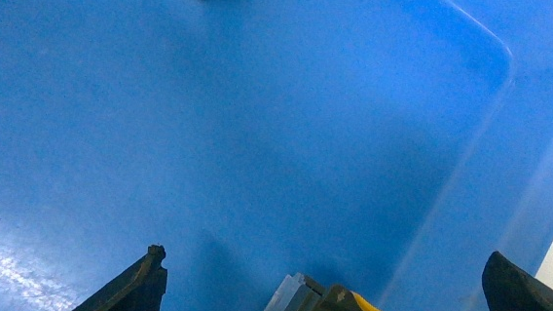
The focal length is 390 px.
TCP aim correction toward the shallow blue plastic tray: right 2 centimetres and up 2 centimetres
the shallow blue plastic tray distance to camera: 14 centimetres
